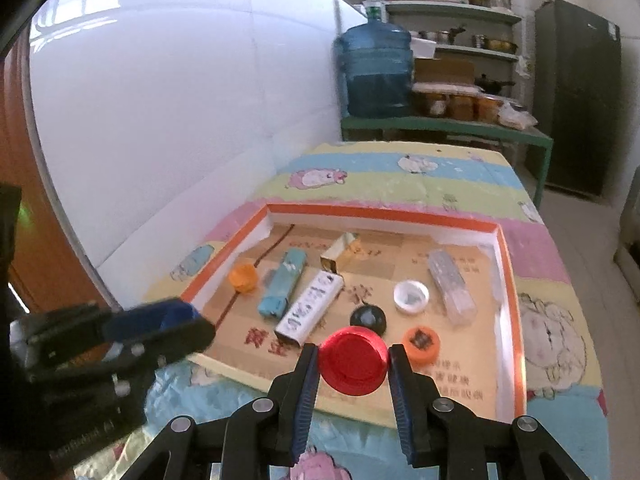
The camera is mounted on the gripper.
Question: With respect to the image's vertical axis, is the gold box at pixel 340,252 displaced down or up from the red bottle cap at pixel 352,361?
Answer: up

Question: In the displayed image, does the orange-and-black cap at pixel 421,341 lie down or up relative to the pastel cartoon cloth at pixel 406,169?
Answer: down

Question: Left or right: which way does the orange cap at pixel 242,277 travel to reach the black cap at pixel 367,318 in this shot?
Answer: right

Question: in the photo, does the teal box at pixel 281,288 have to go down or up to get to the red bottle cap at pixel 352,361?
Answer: down

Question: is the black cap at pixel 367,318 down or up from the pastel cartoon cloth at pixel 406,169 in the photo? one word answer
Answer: down

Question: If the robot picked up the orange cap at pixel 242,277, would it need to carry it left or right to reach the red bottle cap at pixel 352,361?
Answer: right

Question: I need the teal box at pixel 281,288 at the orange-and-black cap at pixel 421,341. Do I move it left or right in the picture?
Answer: right

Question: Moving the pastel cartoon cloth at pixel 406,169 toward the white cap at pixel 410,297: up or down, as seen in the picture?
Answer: down

